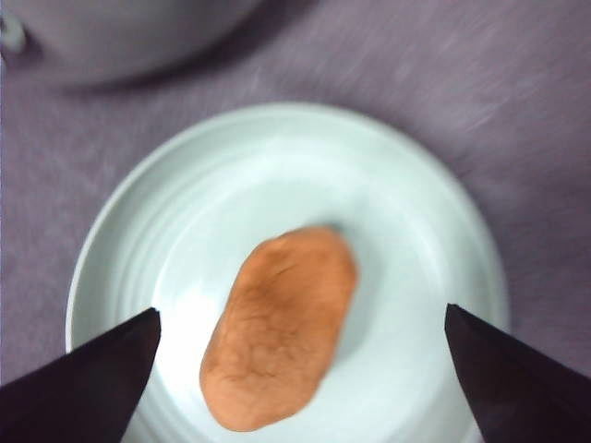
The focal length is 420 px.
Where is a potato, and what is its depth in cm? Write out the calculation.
Pixel: (270, 353)
Opposite edges: (226, 306), (334, 352)
Span in pixels = √((334 - 226)² + (352 - 306)²) = 117 px
Real span ≈ 4.6 cm
Distance = focal length × real span / span in pixels = 420 × 4.6 / 117 = 16.5 cm
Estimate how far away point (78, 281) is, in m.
0.20
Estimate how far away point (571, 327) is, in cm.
21.0
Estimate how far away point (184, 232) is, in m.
0.21
